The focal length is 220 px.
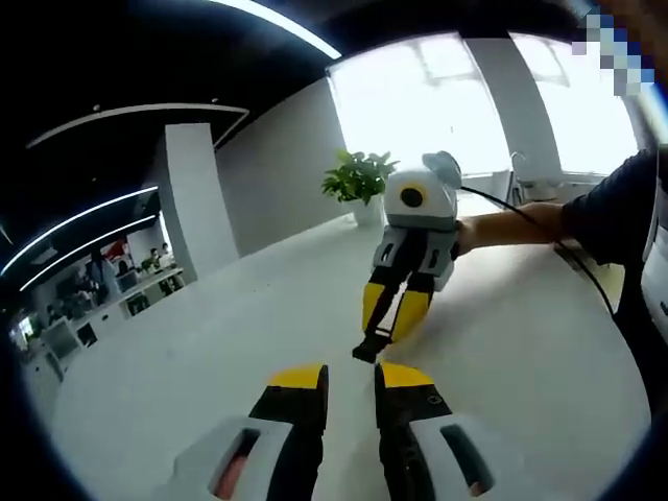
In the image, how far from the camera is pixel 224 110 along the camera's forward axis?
206.3cm

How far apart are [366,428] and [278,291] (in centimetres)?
34.8

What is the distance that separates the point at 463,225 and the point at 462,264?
123 millimetres

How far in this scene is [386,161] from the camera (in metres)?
0.873

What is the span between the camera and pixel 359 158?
0.894m

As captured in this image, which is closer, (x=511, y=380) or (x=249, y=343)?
(x=511, y=380)

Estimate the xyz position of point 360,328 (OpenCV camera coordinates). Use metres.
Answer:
(0.020, 0.076, 0.251)

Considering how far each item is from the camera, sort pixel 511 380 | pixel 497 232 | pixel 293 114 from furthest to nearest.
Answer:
pixel 293 114 > pixel 497 232 > pixel 511 380

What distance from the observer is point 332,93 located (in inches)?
82.25

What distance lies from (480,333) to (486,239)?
147mm

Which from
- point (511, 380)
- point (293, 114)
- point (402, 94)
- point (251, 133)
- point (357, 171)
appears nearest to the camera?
point (511, 380)

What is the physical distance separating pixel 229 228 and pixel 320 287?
9.157 feet

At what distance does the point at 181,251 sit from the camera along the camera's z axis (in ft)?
7.097

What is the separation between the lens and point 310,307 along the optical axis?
332 mm

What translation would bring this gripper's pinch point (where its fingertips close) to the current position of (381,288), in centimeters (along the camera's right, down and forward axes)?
(3.8, -2.7, 7.8)

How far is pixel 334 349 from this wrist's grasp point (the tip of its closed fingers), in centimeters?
10.7

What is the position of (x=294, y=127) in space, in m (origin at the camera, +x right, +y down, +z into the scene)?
(-0.629, -1.752, 2.439)

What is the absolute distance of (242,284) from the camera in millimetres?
544

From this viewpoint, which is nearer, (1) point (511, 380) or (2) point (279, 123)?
(1) point (511, 380)

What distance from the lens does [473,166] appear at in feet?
5.901

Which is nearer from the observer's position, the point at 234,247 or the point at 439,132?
the point at 439,132

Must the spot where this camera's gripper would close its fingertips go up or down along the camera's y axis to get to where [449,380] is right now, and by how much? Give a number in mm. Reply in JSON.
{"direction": "down", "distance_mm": 43}

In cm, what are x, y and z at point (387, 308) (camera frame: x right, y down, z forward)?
(4.2, 4.3, 20.6)

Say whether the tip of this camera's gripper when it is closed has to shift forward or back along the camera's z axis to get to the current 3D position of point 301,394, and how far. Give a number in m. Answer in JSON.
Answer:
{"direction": "back", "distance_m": 0.047}

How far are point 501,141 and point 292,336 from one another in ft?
8.069

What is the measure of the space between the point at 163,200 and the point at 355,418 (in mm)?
3158

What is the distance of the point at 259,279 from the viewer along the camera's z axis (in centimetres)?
54.9
